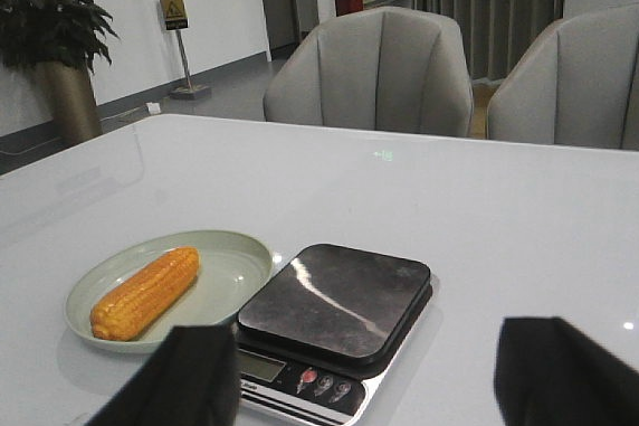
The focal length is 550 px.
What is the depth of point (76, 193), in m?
0.838
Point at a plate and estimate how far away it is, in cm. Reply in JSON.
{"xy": [237, 263], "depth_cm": 59.9}
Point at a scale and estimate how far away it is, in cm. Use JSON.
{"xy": [321, 334], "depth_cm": 43.7}
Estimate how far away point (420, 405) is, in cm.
41.4
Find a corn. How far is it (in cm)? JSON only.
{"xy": [137, 302], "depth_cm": 49.5}
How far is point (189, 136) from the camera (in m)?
1.055
